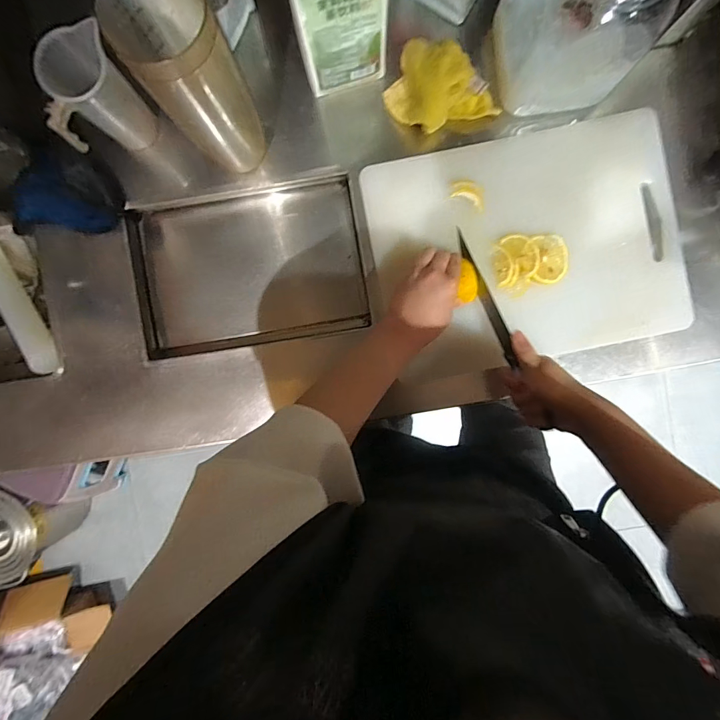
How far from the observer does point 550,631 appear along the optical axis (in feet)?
0.644

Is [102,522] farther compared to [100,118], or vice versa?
[102,522]

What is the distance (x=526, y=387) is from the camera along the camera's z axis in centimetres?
44.7

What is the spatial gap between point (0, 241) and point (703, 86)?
3.807ft

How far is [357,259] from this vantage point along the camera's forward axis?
0.556 meters

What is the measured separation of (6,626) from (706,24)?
246.7 cm

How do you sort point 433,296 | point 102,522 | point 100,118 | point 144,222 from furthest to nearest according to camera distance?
1. point 102,522
2. point 144,222
3. point 100,118
4. point 433,296

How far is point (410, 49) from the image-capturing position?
48.8cm

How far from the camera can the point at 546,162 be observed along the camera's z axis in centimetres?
50.4

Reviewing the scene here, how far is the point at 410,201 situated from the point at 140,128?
1.197 ft

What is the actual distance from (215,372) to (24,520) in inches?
47.94

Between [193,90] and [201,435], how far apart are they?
0.398 metres

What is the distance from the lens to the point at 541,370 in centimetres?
42.8

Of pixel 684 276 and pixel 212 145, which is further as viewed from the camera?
pixel 684 276

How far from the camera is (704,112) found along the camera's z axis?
515mm

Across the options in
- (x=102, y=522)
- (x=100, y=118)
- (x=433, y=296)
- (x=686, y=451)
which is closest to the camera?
(x=433, y=296)

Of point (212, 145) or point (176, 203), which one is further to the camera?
point (176, 203)

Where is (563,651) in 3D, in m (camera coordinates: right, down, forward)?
(0.096, 0.136, 0.188)

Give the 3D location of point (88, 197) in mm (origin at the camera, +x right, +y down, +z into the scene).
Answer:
(-358, -215, 527)

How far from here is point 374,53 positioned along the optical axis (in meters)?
0.471

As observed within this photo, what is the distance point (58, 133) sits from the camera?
0.456 meters

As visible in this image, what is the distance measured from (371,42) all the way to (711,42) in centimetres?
42.7

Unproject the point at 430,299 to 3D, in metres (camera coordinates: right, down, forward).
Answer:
(0.076, -0.065, 0.428)
